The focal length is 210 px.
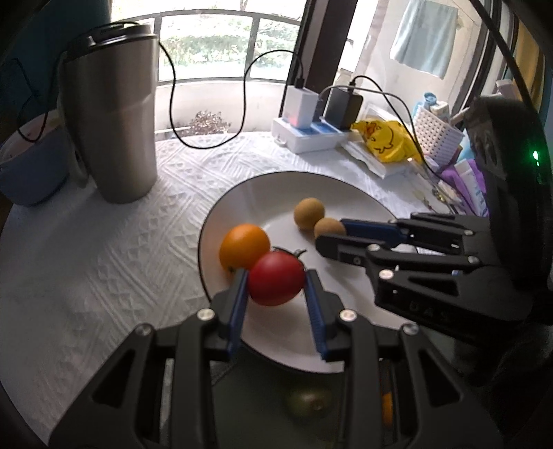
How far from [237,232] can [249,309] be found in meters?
0.049

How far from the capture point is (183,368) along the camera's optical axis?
4.9cm

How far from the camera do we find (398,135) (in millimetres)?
259

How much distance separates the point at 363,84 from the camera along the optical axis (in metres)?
1.674

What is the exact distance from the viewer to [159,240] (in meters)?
0.156

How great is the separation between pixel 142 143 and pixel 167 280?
119mm

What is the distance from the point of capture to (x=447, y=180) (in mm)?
298

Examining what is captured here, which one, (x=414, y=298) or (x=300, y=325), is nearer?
(x=414, y=298)

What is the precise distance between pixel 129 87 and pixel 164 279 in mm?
146

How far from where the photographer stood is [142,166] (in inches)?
6.48

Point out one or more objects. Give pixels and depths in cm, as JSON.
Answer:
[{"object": "orange fruit", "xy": [243, 246], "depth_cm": 12.8}, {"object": "red tomato", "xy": [275, 278], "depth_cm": 10.5}, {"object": "green fruit", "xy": [307, 402], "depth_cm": 7.8}, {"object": "steel tumbler", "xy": [110, 114], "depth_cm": 10.6}, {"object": "tan round fruit", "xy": [309, 213], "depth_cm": 17.2}, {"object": "white basket", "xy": [435, 133], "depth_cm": 29.7}]

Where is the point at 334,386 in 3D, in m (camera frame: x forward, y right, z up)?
(0.104, 0.039, -0.107)

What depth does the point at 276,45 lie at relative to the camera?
1.359 meters

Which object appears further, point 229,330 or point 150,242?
point 150,242

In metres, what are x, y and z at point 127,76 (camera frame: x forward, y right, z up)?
(0.094, -0.105, 0.104)

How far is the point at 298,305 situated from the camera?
0.136m

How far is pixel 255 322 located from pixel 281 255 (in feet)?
0.149

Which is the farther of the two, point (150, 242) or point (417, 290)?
point (150, 242)
